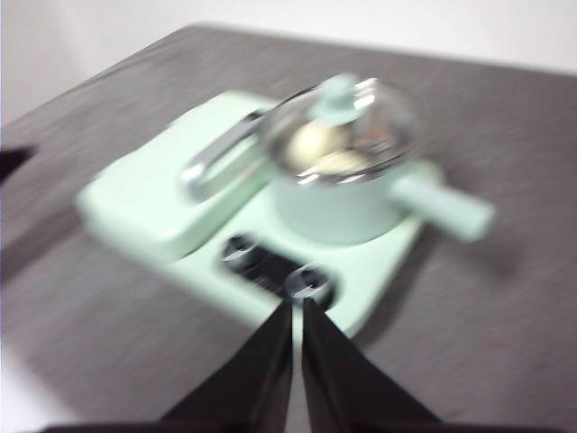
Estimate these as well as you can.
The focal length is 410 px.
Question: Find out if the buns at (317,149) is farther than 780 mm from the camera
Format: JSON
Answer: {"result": false}

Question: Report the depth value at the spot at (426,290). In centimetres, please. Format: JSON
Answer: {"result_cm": 41.9}

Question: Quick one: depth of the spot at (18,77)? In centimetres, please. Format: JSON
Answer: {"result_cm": 136.6}

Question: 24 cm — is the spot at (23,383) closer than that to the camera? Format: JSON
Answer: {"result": false}

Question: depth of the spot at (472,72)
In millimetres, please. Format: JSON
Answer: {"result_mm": 711}

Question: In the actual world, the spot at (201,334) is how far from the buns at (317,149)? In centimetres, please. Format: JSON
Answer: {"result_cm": 22.3}

